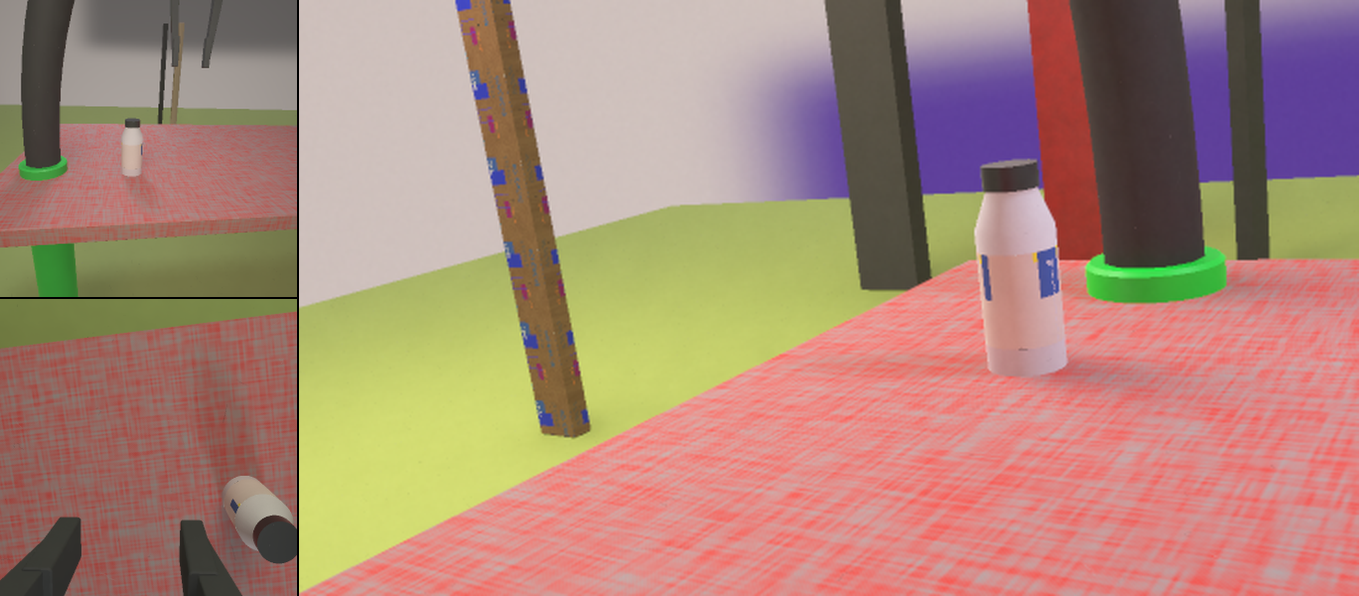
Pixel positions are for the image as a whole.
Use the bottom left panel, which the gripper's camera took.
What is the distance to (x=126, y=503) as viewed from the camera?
375mm

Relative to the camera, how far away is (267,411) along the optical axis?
0.358 m

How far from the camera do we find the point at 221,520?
37.6 centimetres

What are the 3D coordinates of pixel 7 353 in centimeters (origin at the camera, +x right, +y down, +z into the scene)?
(-13.1, -8.8, 35.7)

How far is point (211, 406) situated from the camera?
1.178ft

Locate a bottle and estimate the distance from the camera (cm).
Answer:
(261, 520), 27.2 cm

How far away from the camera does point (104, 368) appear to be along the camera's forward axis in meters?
0.357

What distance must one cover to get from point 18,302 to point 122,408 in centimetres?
71.3

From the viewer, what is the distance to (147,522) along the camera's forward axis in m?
0.378

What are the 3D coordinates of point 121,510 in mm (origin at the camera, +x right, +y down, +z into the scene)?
(-26, 62, 377)

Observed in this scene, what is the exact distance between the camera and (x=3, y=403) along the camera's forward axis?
0.364 m

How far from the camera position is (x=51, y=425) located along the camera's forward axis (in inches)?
14.42
